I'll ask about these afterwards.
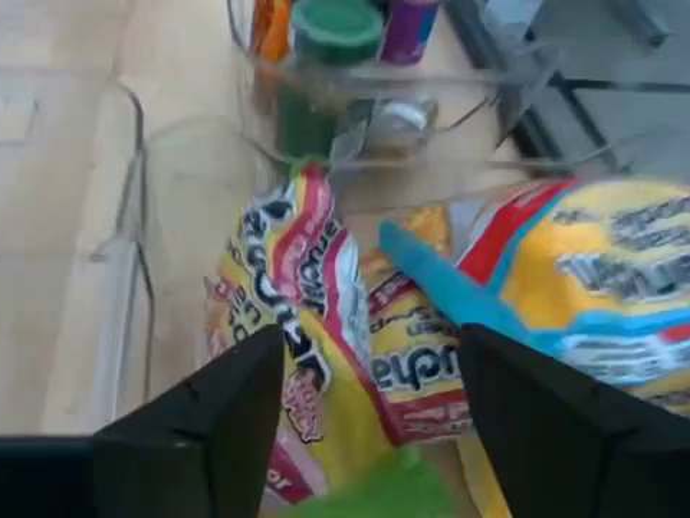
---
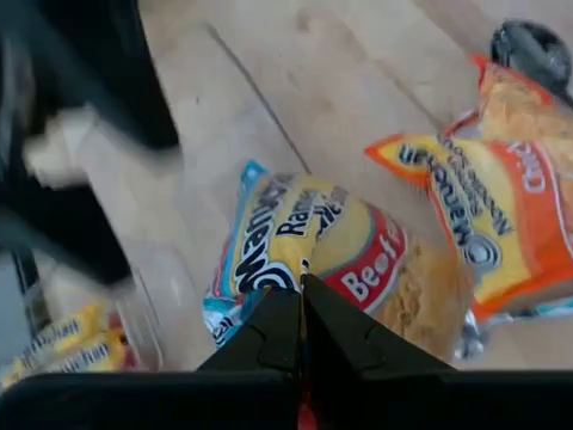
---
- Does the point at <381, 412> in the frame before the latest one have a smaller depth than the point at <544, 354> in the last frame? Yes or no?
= Yes
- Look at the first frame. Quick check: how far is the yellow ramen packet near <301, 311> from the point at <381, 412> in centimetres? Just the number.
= 3.6
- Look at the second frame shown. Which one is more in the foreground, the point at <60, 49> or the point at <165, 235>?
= point at <60, 49>
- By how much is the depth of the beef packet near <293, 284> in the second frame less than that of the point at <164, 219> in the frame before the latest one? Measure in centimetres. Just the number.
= 17.7
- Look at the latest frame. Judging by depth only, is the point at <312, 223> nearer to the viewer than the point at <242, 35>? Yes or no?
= Yes
